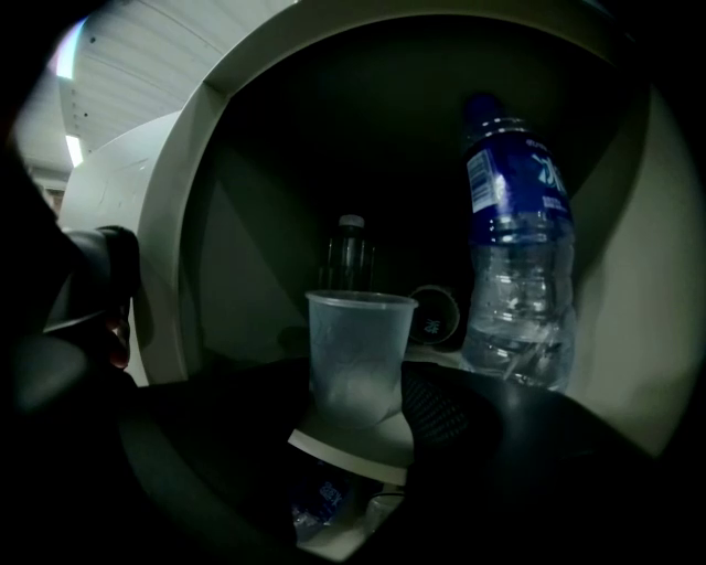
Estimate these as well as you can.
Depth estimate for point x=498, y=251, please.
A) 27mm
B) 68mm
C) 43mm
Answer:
B)
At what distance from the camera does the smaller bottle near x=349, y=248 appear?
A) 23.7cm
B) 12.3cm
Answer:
A)
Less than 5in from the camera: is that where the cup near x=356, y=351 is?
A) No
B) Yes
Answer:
B)
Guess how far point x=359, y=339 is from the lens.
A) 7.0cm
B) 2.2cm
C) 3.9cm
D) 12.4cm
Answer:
A)
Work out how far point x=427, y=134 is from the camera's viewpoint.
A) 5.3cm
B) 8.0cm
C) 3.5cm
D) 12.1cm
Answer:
D)
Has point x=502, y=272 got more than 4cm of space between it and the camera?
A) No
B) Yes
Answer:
B)
